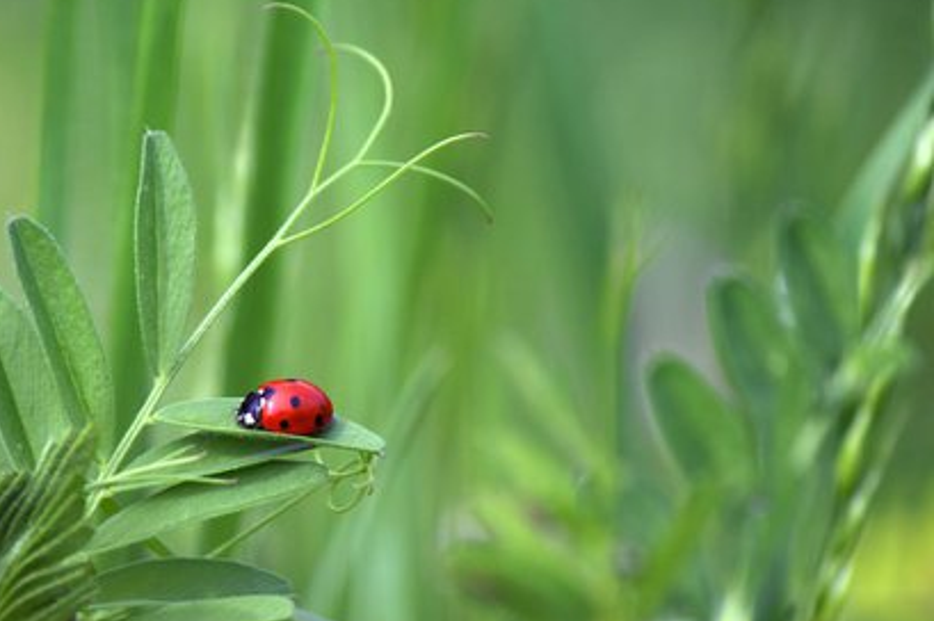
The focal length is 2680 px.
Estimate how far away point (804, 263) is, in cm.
27.1
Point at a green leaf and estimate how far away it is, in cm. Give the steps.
Position in the image: (163, 249)
Endpoints: (163, 133), (163, 373)
Span in pixels = 373 - 133 = 240 px
Real span ≈ 1.8 cm
Depth = focal length * real span / span in pixels = 2680 * 1.8 / 240 = 20.1 cm
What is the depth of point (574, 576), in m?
0.264
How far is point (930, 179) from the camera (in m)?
0.253
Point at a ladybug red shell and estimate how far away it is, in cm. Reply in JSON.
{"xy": [286, 407], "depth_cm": 20.4}
